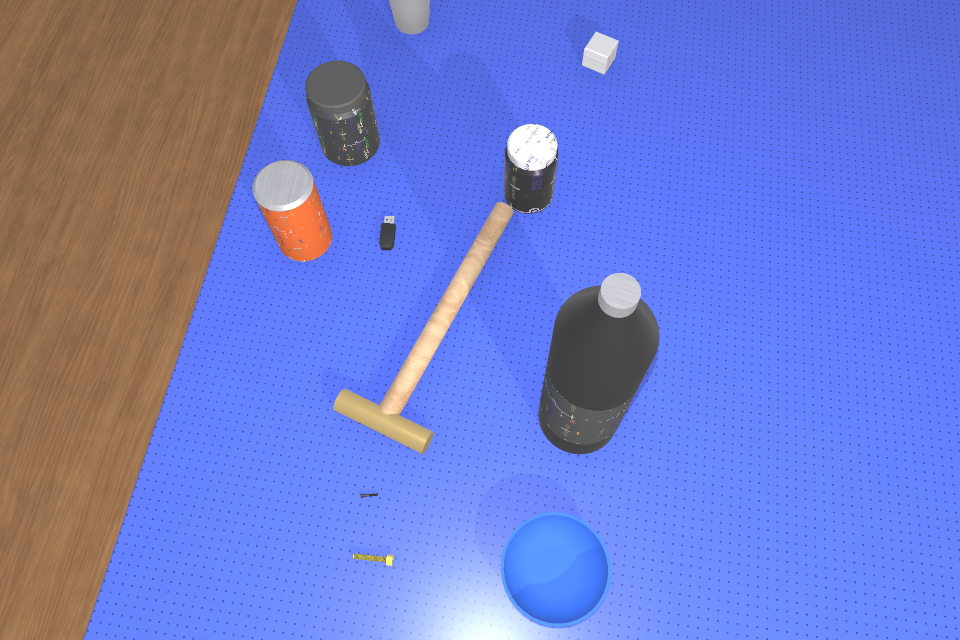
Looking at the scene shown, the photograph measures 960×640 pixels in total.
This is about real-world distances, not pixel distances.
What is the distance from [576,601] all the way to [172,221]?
1.54m

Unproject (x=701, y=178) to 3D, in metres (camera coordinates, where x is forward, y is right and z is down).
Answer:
(0.995, 0.280, -0.179)

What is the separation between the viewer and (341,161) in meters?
0.99

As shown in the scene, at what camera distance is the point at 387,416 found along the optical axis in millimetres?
844

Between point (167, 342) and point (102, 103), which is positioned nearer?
point (167, 342)

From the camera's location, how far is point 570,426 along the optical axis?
2.525ft

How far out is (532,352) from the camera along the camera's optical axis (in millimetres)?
901

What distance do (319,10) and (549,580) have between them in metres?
0.83

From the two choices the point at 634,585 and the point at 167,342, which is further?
the point at 167,342

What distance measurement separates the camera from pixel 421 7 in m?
1.05

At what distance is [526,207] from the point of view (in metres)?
0.96

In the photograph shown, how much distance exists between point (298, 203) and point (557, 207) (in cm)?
32.1

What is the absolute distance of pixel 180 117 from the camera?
208.4cm

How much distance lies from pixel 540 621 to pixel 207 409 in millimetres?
426

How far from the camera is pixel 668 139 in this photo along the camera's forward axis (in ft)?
3.35

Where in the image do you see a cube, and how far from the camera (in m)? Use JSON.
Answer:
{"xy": [600, 52], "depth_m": 1.036}

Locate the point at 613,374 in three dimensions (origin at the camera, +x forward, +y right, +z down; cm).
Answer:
(63.5, 10.8, 4.4)

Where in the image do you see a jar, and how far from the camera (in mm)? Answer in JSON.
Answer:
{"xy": [530, 168], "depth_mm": 887}

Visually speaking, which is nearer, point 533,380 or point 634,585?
point 634,585
